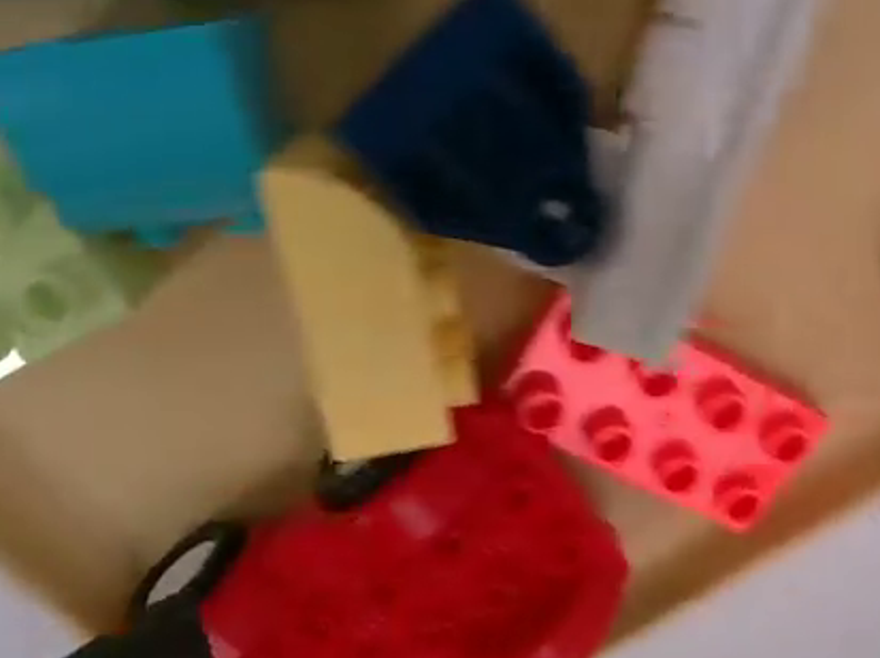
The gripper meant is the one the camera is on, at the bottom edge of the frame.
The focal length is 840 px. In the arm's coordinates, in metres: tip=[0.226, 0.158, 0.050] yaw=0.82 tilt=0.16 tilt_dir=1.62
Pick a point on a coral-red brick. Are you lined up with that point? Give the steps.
Coral-red brick: pixel (665, 418)
Where the gripper would land: (516, 397)
Error right in the image ≈ 0.030 m
Error up in the image ≈ -0.007 m
Image right, in the arm's axes = (cos(yaw), sin(yaw)) = (cos(0.82), sin(0.82)) = (0.682, 0.731)
Image up, in the arm's axes = (-sin(yaw), cos(yaw)) = (-0.731, 0.682)
Move = error right × image right + error up × image up = 0.030 × (0.682, 0.731) + (-0.007) × (-0.731, 0.682) = (0.026, 0.017) m
Target = tip + move = (0.226, 0.158) + (0.026, 0.017) = (0.252, 0.175) m
Distance to move = √(0.026² + 0.017²) = 0.031 m
Lined up (within 0.02 m)? 0.031 ≥ 0.02, so no
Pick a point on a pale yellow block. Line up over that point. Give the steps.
Pale yellow block: pixel (359, 311)
Where the gripper would land: (516, 397)
Error right in the image ≈ -0.026 m
Error up in the image ≈ 0.025 m
Image right, in the arm's axes = (cos(yaw), sin(yaw)) = (cos(0.82), sin(0.82)) = (0.682, 0.731)
Image up, in the arm's axes = (-sin(yaw), cos(yaw)) = (-0.731, 0.682)
Move = error right × image right + error up × image up = -0.026 × (0.682, 0.731) + 0.025 × (-0.731, 0.682) = (-0.036, -0.002) m
Target = tip + move = (0.226, 0.158) + (-0.036, -0.002) = (0.190, 0.156) m
Distance to move = √((-0.036)² + (-0.002)²) = 0.036 m
Lined up already (within 0.02 m)? 0.036 ≥ 0.02, so no
